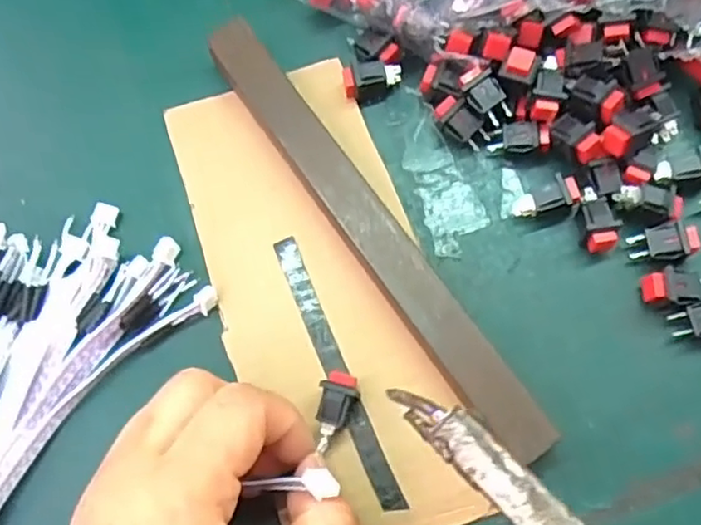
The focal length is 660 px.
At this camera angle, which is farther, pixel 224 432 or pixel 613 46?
pixel 613 46

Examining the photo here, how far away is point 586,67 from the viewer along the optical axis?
265mm

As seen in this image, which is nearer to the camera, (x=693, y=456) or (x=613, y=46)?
(x=693, y=456)

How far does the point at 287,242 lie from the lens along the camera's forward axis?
27.1cm

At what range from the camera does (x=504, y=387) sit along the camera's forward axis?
23.5 centimetres

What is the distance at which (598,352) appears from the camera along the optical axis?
0.254 metres

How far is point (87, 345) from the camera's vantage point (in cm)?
25.0

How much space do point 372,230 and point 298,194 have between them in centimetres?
4.0

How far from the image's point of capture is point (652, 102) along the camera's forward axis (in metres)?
0.271

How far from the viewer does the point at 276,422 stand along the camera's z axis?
212 millimetres

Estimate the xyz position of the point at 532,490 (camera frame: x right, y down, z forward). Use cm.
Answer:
(4.8, 6.0, 17.5)

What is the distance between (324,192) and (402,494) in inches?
4.60

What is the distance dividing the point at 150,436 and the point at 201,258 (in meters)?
0.090

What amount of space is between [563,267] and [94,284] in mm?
186

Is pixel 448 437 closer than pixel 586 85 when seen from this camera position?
Yes

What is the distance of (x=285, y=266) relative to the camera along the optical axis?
26.7cm

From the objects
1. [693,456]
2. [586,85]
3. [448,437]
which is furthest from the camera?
[586,85]

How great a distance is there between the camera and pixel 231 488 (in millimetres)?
191

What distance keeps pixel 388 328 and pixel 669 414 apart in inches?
4.26

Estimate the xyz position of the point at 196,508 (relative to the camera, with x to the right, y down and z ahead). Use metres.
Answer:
(-0.042, 0.066, 0.179)

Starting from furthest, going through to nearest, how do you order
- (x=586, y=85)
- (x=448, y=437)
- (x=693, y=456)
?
(x=586, y=85) > (x=693, y=456) > (x=448, y=437)

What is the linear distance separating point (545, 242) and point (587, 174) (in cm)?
3.2

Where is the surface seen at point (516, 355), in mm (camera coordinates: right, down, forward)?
(64, 36, 256)
